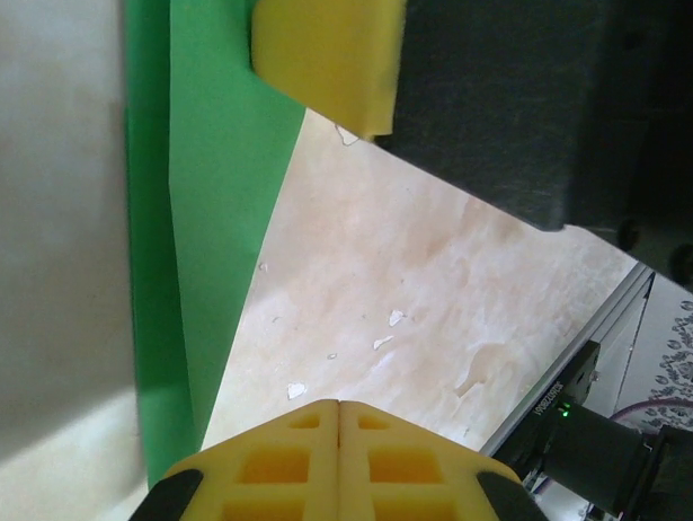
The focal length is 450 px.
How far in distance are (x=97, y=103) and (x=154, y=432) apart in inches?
2.87

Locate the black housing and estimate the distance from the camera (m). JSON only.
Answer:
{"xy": [585, 444], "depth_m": 0.321}

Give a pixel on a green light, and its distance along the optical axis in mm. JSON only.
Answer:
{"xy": [565, 409], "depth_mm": 344}

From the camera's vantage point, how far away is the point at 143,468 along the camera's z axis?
104mm

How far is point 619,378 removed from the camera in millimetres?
600

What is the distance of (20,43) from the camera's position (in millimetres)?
66

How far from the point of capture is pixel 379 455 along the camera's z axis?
0.071 m

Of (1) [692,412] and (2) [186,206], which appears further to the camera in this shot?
(1) [692,412]

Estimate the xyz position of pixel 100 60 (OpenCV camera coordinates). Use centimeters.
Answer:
(-4.2, -3.4, 7.4)

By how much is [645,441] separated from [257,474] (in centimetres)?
35.4

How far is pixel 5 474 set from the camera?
82 millimetres

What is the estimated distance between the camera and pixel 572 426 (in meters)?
0.332

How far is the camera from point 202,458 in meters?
0.067

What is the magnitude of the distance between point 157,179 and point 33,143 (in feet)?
0.069

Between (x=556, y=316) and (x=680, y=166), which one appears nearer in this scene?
(x=680, y=166)

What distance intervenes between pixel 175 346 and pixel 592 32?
0.319ft

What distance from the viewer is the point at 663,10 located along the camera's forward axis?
69 mm

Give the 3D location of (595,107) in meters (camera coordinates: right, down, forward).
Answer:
(0.039, -0.024, 0.071)

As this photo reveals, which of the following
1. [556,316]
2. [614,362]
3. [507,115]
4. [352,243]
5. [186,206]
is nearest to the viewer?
[507,115]
